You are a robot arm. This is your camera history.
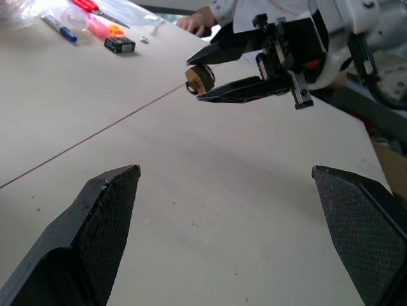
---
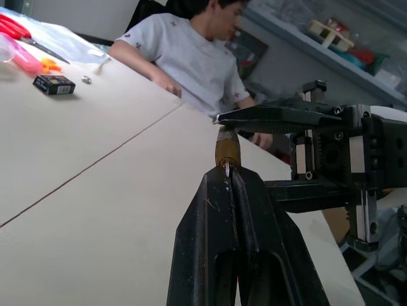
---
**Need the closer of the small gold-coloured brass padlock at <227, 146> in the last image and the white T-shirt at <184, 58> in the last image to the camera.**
the small gold-coloured brass padlock

